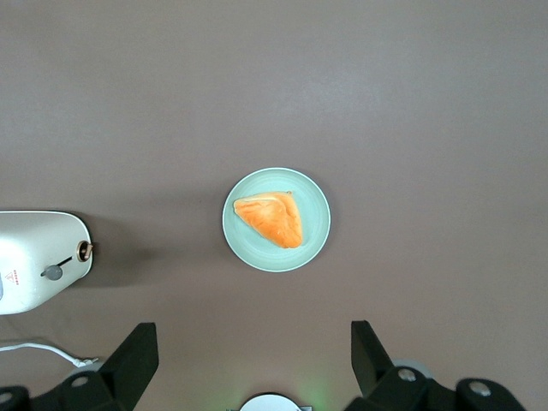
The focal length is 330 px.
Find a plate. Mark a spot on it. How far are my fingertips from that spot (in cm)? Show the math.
Where the fingertips would meet: at (257, 319), depth ≈ 15.5 cm
Plate: at (248, 244), depth ≈ 63.5 cm
Ahead = object depth - fingertip depth = 63.5 - 15.5 = 48.0 cm
Right of the fingertips ≈ -4.6 cm
Down from the fingertips ≈ 2.0 cm
Straight-line distance = sqrt(ahead^2 + right^2 + down^2) = sqrt(48.0^2 + (-4.6)^2 + 2.0^2) = 48.3 cm
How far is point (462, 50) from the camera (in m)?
0.58
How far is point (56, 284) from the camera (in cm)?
53.2
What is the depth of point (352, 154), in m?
0.61
